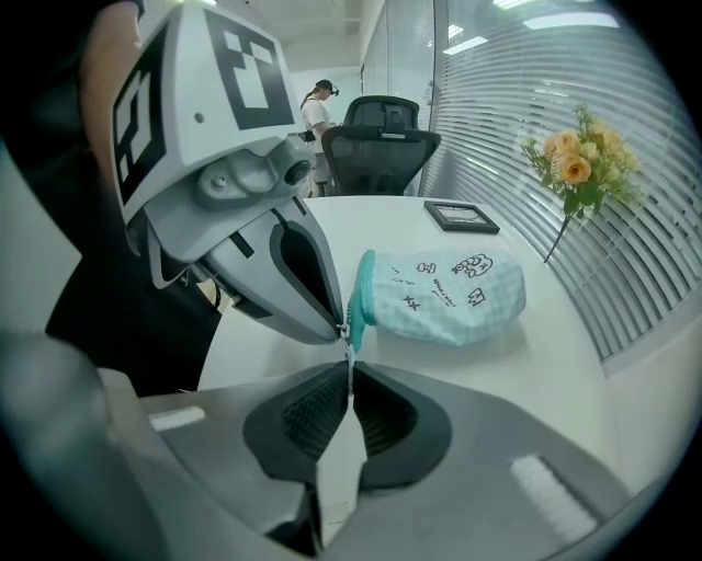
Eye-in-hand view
The spot at pixel (309, 324) is how far from the office chair @ (377, 136)? Roughly is fine. Tell me briefly. -> Approximately 78 centimeters.
Which of the pouch @ (445, 290) and the office chair @ (377, 136) is at the front, depth-wise? Tell me briefly. -> The closer one is the pouch.
Which one is more in the foreground, the spot at pixel (309, 324) or the spot at pixel (335, 369)? Tell me briefly. -> The spot at pixel (335, 369) is closer.
Roughly how far is the spot at pixel (443, 224) from the pouch @ (445, 290) in the actual scene? Roughly is fine. Tell me briefly. -> It comes to 23 centimeters.
